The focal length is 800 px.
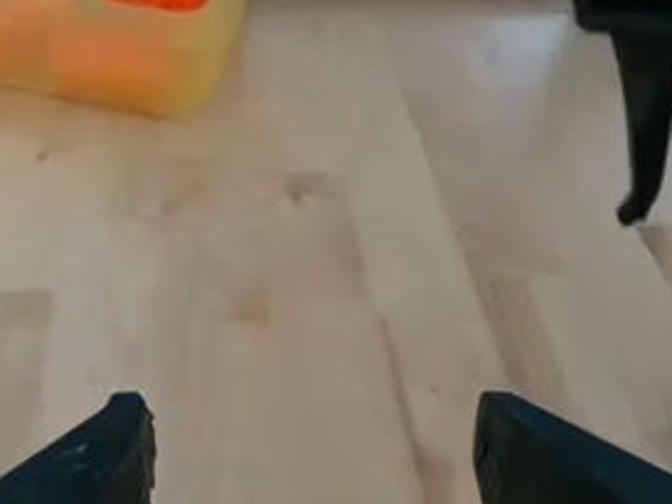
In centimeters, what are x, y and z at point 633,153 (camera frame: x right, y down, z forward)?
(9.0, -3.0, 25.9)

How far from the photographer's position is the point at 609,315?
0.366 metres

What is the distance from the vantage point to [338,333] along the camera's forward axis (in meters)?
0.337

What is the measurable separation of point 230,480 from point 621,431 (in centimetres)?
15.5

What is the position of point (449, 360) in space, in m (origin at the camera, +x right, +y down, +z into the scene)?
(0.046, 0.045, 0.336)

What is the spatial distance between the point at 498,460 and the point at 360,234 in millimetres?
287

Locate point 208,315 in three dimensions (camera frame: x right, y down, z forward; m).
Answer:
(-0.055, 0.027, 0.334)

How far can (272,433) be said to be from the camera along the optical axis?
0.974 ft

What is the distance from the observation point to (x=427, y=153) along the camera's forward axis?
17.11 inches

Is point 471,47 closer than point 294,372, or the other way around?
point 294,372

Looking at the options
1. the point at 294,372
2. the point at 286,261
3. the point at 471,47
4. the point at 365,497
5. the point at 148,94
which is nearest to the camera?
the point at 365,497

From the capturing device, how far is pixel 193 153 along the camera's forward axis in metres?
0.410

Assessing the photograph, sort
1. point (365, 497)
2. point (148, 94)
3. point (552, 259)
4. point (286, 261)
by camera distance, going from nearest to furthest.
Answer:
point (365, 497), point (286, 261), point (552, 259), point (148, 94)

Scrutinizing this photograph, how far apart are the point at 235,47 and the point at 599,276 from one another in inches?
9.77

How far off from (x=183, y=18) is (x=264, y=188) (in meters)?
0.091

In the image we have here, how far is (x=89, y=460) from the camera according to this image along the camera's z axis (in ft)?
0.260

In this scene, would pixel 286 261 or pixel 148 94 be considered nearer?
pixel 286 261

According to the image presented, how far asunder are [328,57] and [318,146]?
0.088 metres

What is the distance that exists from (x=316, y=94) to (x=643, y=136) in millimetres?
237

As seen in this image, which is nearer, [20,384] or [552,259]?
[20,384]

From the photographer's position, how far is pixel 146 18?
1.272ft

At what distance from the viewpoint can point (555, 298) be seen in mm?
369

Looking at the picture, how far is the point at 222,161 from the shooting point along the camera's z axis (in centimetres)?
40.8
